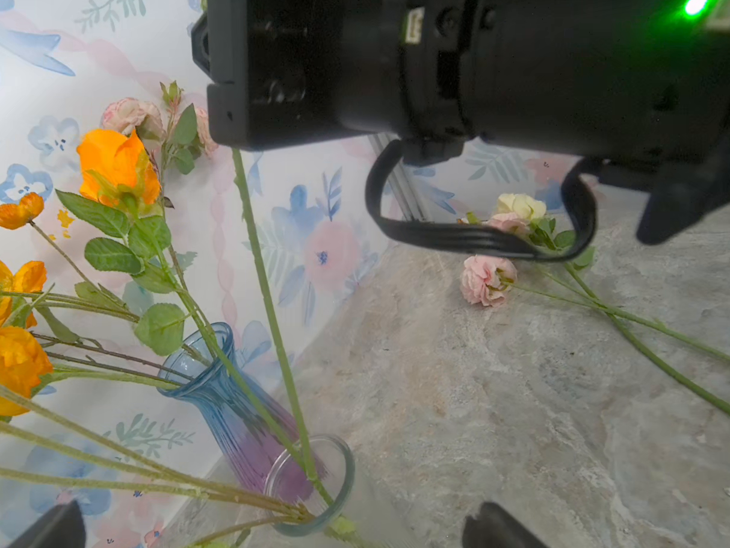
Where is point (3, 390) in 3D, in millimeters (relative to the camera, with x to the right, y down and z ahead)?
(-168, 51, 155)

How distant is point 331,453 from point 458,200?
712mm

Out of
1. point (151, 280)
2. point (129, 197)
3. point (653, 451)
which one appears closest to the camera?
point (151, 280)

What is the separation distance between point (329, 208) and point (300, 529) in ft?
2.087

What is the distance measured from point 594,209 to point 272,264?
0.637m

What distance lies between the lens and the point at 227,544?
0.205 m

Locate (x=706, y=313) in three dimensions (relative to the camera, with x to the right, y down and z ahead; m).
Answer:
(0.326, 0.039, 0.486)

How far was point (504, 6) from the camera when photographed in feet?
0.322

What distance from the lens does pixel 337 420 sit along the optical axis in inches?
22.32

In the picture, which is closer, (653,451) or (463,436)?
(653,451)

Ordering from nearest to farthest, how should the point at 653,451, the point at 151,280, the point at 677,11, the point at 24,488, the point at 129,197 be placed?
the point at 677,11 → the point at 151,280 → the point at 129,197 → the point at 653,451 → the point at 24,488

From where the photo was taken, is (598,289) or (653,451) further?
(598,289)

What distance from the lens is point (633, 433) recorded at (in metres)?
0.418

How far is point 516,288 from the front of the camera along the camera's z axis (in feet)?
2.051

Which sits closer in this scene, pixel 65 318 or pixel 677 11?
pixel 677 11

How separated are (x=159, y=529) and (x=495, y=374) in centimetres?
52.3

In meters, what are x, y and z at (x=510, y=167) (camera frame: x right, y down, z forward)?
(0.243, -0.175, 0.806)

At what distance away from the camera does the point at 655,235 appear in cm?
10.7

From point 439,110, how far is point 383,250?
0.804 metres

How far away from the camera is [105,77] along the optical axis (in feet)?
1.673

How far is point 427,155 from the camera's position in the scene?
0.412 feet

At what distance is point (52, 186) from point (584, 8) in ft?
1.918

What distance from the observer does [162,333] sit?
0.803ft
